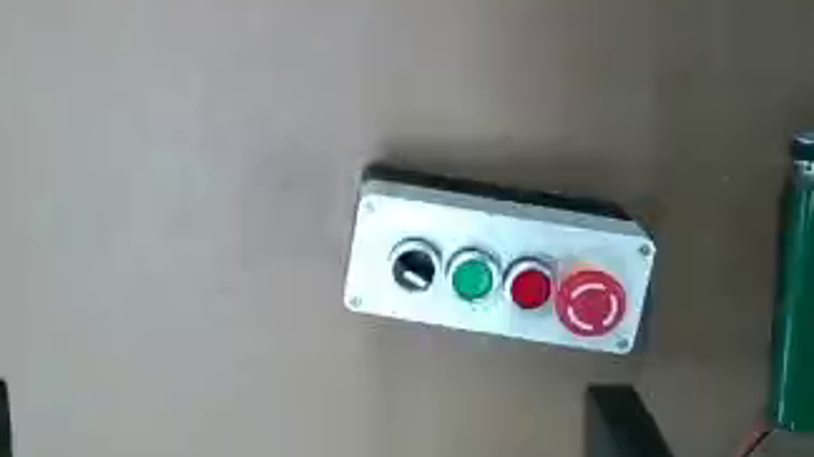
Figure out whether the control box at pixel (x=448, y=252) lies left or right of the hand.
right
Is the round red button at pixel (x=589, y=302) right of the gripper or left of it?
right
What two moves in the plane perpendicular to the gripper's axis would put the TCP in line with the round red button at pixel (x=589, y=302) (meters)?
right by 0.130 and down by 0.117
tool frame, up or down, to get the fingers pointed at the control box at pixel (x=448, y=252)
down
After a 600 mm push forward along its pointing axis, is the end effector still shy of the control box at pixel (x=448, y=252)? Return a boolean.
false
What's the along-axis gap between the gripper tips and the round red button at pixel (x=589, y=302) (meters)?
0.371
